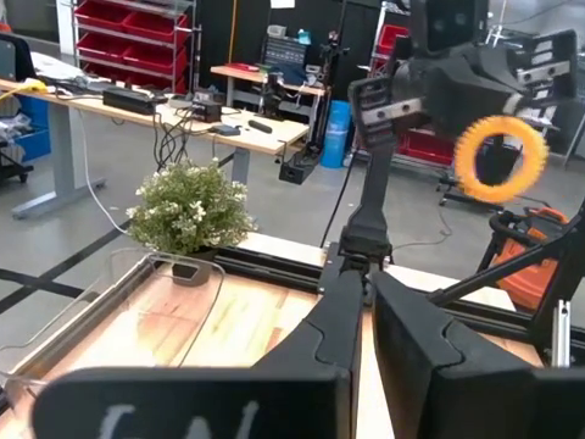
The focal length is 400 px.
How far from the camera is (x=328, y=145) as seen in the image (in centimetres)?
428.5

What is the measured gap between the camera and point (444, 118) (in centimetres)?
28.9

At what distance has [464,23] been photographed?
0.989 ft

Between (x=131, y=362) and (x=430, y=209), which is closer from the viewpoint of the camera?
(x=131, y=362)

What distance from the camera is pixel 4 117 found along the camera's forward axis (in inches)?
113.81

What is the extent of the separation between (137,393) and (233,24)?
5.096 m

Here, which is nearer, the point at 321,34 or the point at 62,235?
the point at 62,235

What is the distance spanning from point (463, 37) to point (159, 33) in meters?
4.813

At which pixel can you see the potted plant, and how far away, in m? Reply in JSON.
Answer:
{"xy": [188, 209], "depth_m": 0.628}

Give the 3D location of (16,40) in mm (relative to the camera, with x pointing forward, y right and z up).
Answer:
(2194, -1427, 929)

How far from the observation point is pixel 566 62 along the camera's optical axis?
29.5 centimetres

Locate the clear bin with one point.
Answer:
(121, 304)

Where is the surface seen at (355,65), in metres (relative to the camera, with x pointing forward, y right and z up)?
(4.334, 0.702, 1.710)

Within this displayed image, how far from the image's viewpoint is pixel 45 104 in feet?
10.280

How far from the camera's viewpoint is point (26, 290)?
1.929 meters

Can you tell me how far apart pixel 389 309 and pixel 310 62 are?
15.383ft

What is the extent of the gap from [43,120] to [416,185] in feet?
11.301

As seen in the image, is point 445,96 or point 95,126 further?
point 95,126

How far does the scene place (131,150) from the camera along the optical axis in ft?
12.659
